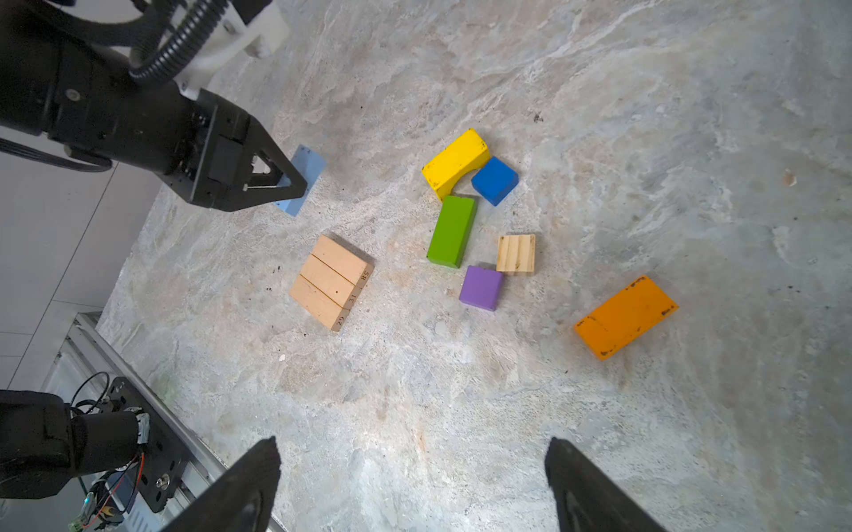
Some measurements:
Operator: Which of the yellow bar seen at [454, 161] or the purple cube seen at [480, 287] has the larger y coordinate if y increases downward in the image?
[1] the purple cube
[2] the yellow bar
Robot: 1
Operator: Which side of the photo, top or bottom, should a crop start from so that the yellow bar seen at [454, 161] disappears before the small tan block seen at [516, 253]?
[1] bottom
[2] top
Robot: 2
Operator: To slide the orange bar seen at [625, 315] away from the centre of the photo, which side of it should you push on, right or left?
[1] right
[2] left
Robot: 2
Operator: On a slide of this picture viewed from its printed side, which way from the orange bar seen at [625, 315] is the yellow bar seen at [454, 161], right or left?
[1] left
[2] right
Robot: 1
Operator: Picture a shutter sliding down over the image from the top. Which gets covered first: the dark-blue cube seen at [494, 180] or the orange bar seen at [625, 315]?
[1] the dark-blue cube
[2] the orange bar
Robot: 1
